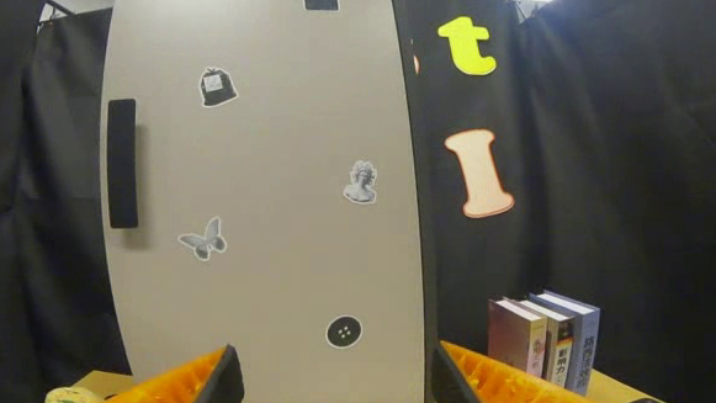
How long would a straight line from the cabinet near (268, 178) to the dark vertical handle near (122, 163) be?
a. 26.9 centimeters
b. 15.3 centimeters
b. 15.3 centimeters
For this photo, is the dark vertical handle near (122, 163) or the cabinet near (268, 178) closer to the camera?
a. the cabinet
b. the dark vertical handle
b. the dark vertical handle
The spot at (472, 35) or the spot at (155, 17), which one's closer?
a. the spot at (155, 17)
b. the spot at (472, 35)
a. the spot at (155, 17)
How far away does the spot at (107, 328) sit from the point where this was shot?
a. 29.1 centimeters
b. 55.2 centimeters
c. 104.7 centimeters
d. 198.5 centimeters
c. 104.7 centimeters
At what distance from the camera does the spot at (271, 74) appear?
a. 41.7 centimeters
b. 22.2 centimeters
a. 41.7 centimeters
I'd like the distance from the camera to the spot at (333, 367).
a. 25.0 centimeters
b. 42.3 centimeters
b. 42.3 centimeters
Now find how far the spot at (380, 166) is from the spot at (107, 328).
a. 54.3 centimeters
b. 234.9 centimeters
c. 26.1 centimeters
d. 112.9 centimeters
d. 112.9 centimeters
